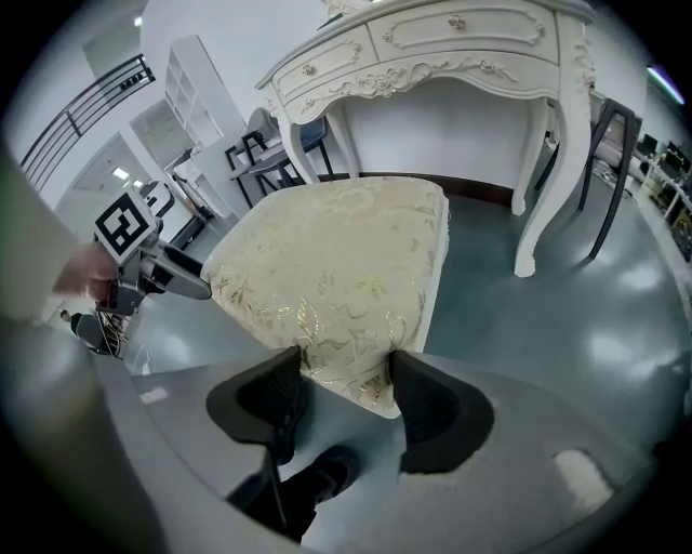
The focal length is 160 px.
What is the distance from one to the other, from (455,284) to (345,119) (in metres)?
0.995

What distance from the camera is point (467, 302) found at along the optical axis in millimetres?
454

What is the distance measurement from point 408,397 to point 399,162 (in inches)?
40.78

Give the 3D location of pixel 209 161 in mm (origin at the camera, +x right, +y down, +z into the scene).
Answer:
(-1152, -930, 975)

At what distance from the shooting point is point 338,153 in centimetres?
93.9

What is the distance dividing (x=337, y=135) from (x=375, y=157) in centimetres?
25.2

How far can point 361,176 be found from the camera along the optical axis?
1014 mm

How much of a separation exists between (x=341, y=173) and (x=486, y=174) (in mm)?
911

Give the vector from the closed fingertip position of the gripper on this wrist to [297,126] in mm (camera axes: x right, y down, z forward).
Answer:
(-189, -647, 413)

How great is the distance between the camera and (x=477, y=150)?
1.675 ft

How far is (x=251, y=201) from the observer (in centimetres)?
141.5

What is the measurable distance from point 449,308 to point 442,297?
46mm

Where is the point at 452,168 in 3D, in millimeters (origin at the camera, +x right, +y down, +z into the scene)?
(534, -521, 652)

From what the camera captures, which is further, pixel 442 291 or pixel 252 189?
pixel 252 189

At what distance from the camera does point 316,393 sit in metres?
0.439

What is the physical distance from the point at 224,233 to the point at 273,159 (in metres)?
1.255

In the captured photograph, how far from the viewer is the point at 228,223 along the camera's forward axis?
161.7 centimetres

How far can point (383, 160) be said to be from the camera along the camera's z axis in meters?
0.839

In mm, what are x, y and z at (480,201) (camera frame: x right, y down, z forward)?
(691, -360, 659)

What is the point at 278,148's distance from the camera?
0.745 metres

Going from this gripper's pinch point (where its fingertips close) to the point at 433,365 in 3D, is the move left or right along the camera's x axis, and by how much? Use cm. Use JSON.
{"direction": "right", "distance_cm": 4.3}

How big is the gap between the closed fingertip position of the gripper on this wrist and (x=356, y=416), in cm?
44.3

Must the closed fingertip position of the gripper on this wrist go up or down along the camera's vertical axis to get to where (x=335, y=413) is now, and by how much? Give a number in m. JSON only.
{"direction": "down", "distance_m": 0.363}

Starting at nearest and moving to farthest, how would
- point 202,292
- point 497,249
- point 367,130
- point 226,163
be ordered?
point 202,292
point 497,249
point 367,130
point 226,163

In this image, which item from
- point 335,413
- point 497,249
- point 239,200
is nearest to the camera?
point 335,413

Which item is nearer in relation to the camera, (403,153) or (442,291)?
(442,291)

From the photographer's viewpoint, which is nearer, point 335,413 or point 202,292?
point 202,292
